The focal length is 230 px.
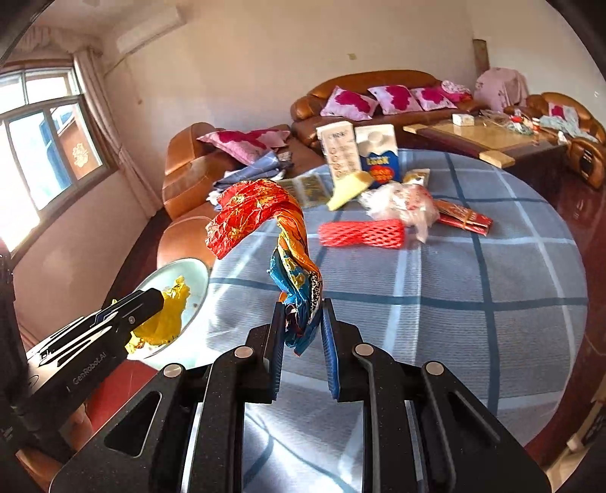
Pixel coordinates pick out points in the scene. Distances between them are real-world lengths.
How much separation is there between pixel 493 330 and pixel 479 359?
0.037m

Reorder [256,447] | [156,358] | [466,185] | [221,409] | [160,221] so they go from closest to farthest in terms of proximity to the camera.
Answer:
[221,409] → [256,447] → [156,358] → [466,185] → [160,221]

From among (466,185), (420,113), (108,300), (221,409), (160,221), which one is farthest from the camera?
(160,221)

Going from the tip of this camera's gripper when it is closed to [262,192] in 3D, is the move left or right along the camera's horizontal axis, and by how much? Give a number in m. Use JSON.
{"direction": "left", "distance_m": 0.026}

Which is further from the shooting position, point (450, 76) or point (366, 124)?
point (450, 76)

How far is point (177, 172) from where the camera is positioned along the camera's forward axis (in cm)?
126.4

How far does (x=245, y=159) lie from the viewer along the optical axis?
1436 millimetres

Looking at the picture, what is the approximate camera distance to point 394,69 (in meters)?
2.141

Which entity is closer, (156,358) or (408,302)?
(408,302)

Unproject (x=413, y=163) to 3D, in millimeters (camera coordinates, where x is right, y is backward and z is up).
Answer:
(238, -425, 179)

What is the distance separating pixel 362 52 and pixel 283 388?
3.209 m

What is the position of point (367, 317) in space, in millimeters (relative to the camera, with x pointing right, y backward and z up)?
(66, -215, -67)

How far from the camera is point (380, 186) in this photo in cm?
39.8

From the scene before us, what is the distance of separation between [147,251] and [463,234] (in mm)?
2486

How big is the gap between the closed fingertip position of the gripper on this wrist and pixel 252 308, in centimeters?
14.0

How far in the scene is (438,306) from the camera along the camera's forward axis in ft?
0.640

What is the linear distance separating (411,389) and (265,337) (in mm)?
59

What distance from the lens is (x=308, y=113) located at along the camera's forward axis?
6.829 feet

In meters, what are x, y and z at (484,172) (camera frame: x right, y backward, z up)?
(0.363, -0.334, 0.150)

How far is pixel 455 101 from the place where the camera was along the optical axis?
5.943ft

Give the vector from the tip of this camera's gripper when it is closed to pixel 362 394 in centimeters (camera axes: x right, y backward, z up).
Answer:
(2.0, 6.5, -1.1)

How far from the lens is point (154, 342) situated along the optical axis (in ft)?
0.497

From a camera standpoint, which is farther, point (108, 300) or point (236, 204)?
point (108, 300)

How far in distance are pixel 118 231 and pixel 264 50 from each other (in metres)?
2.445

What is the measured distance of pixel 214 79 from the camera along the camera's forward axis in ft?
6.442

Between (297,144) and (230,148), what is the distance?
1.931ft

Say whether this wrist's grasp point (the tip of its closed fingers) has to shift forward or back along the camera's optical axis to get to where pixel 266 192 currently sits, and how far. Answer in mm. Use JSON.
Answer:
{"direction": "forward", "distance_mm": 24}
